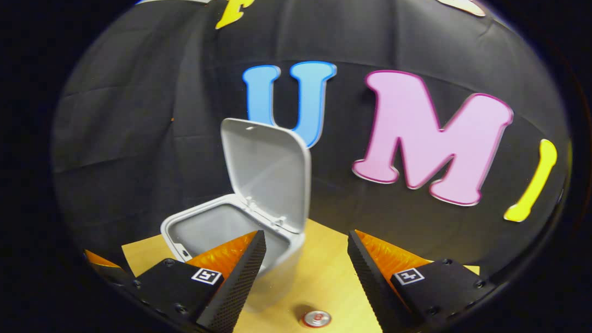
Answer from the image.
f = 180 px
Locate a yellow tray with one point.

I can't spot any yellow tray.

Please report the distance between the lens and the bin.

About 366 millimetres

